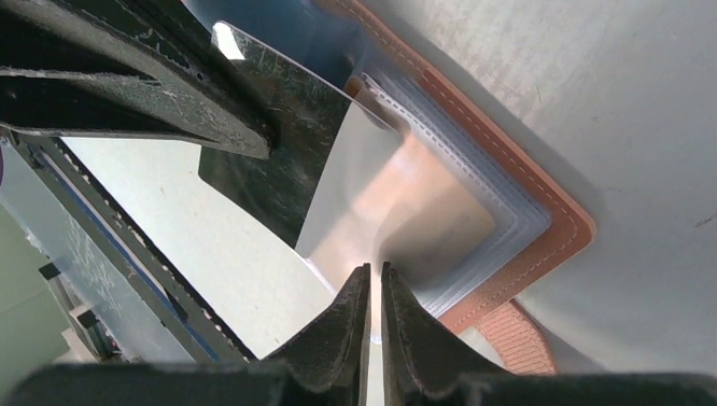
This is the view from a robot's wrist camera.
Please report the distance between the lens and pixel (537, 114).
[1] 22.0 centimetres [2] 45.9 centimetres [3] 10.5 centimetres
[3]

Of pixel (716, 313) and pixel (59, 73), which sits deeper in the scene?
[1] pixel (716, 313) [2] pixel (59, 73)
[2]

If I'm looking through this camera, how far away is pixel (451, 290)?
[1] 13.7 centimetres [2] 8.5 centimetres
[1]

